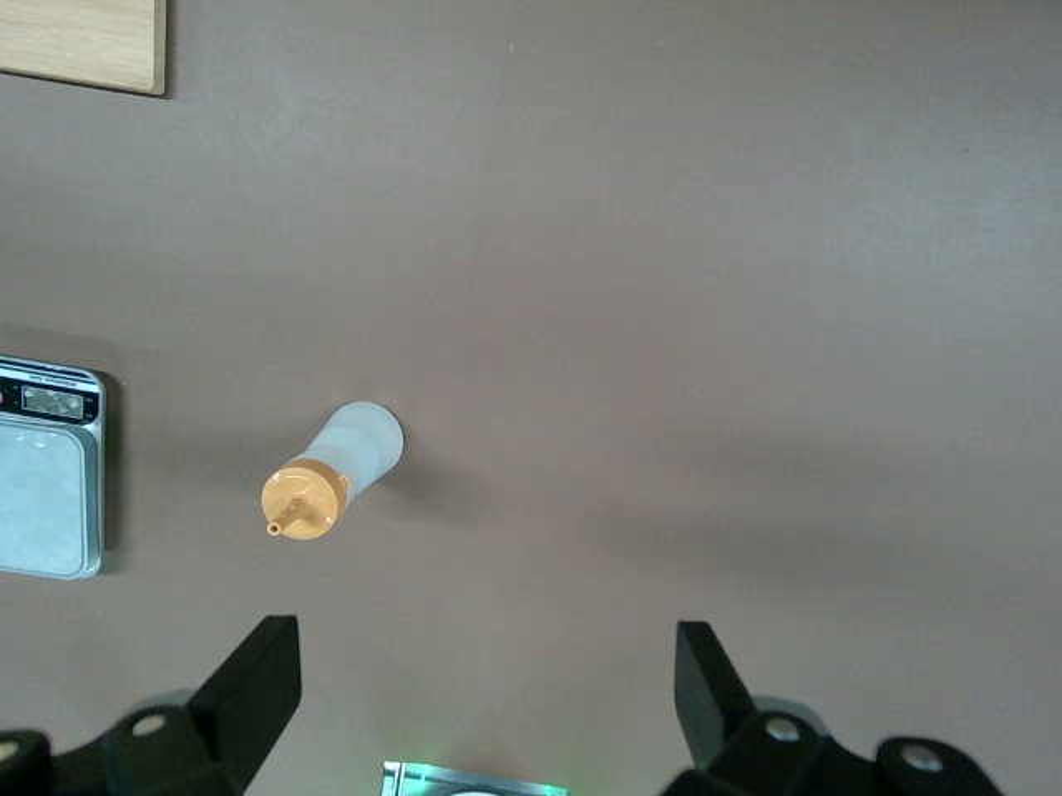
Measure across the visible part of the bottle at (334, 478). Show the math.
Real size ≈ 4.7 cm
Edges: (307, 450), (352, 496)
Apparent size = √((352 − 307)² + (496 − 450)²) = 64 px
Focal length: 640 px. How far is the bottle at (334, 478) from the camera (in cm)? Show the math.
Distance = focal length × real size / apparent size = 640 × 4.7 / 64 = 47.0 cm
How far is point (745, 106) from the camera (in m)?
0.514
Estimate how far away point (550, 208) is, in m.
0.537
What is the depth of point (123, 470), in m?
0.602
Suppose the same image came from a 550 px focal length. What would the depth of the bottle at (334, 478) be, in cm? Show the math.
Distance = focal length × real size / apparent size = 550 × 4.7 / 64 = 40.4 cm
